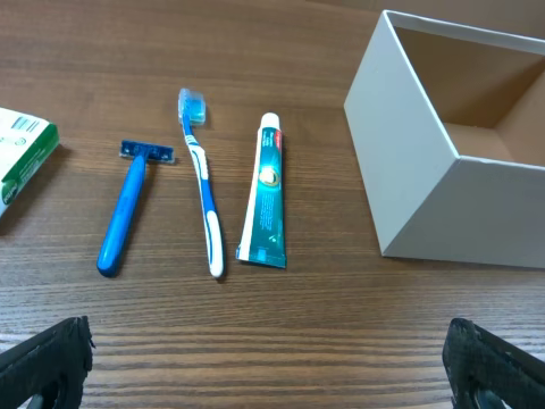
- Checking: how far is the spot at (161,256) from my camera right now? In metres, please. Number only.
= 0.244
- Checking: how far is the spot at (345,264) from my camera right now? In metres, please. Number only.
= 0.269
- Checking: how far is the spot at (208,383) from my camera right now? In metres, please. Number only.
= 0.202
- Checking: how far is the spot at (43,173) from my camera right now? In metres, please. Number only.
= 0.267
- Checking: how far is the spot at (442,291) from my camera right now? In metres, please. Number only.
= 0.270
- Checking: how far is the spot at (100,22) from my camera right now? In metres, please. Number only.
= 0.413
